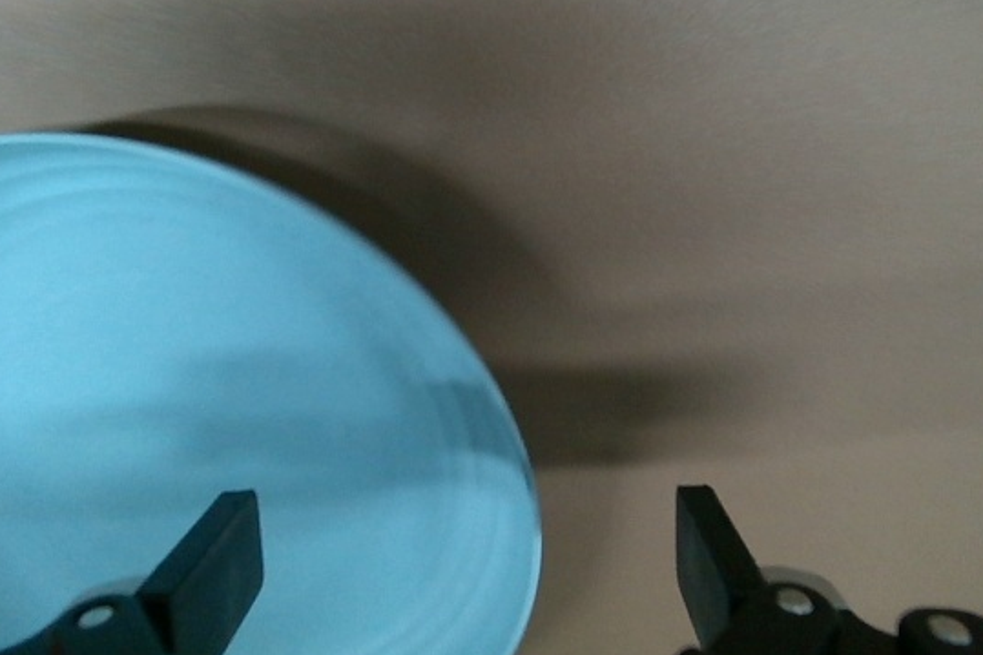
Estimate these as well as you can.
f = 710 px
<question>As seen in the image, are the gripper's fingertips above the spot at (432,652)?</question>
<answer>Yes.</answer>
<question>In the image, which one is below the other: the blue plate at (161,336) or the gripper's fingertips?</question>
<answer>The gripper's fingertips.</answer>
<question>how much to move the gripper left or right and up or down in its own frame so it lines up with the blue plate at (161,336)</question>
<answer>8 cm to the left and 3 cm up.</answer>
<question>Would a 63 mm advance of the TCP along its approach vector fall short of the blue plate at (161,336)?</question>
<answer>No.</answer>
